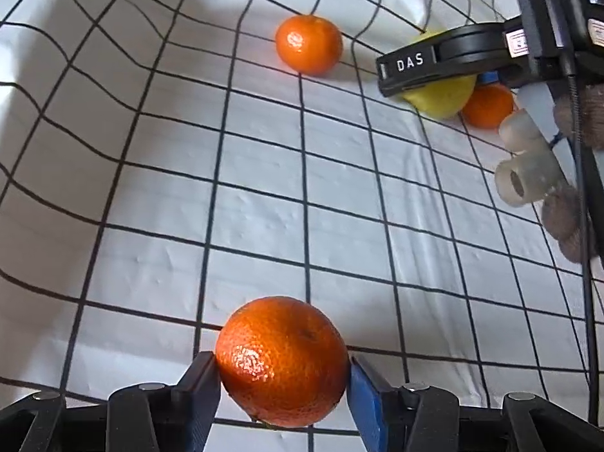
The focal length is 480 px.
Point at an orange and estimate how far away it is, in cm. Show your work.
Position in the image: (283, 360)
Endpoints: (234, 312), (331, 410)
Size in pixels = √((331 − 234)² + (410 − 312)²) = 138 px
Real size ≈ 4.1 cm
Depth = focal length × real size / size in pixels = 480 × 4.1 / 138 = 14.3 cm
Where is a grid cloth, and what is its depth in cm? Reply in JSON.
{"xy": [44, 145], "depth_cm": 19.4}
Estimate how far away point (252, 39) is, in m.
0.328
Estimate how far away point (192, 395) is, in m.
0.105
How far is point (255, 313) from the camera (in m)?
0.141
